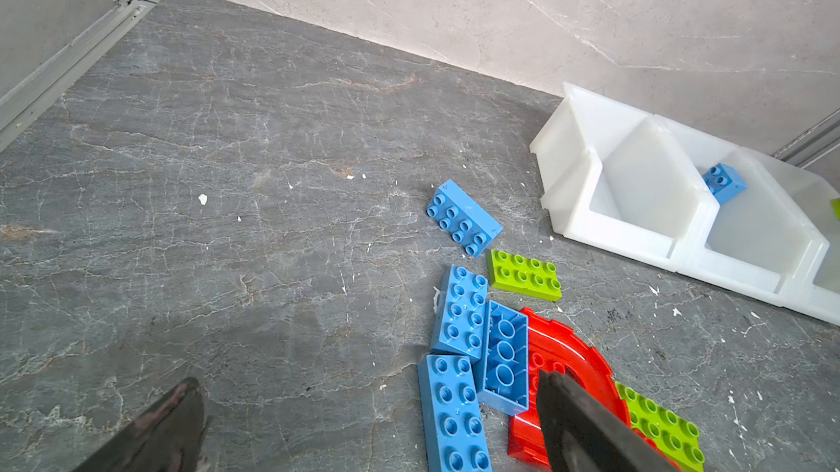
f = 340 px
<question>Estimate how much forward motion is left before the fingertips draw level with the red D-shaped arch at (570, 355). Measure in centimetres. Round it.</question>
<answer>13</answer>
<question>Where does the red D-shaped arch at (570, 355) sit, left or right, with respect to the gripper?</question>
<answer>right</answer>
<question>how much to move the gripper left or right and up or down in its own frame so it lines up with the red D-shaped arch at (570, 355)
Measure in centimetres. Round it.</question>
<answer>right 15 and down 13</answer>
